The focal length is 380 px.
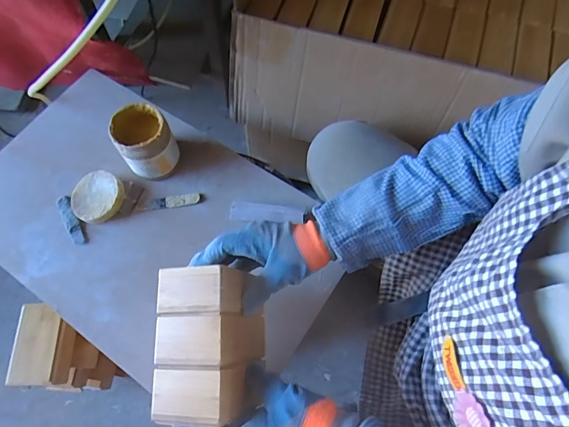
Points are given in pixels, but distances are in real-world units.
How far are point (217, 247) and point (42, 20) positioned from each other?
433 millimetres

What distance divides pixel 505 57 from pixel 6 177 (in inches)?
33.04

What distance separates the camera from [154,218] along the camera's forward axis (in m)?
0.588

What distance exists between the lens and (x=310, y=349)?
0.885 metres

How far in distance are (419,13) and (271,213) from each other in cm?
42.1

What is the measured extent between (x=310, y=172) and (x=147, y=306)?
31.9 cm

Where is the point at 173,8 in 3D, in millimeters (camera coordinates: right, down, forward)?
(-260, -477, 877)

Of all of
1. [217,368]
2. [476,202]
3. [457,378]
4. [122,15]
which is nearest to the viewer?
[457,378]

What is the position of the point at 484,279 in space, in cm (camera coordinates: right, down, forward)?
(13.9, 4.6, 27.4)

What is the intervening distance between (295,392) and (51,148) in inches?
23.09

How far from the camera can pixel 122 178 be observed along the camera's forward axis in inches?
24.11

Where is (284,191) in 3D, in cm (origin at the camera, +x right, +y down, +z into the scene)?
(-0.1, -3.5, 61.4)

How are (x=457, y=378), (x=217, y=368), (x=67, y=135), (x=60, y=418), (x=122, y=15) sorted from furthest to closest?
(x=122, y=15) → (x=60, y=418) → (x=67, y=135) → (x=217, y=368) → (x=457, y=378)

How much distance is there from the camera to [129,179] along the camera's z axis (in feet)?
2.015

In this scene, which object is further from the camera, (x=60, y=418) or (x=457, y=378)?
(x=60, y=418)

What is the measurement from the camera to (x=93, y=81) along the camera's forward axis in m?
0.717

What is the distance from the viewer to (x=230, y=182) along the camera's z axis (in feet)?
2.043

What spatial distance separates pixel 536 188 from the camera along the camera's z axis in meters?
0.295

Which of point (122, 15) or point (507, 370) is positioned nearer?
point (507, 370)

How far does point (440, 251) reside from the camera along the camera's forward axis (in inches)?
20.02

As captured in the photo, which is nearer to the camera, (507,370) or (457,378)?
(507,370)

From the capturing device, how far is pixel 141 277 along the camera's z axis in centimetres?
55.3

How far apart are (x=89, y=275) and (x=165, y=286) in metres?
0.224
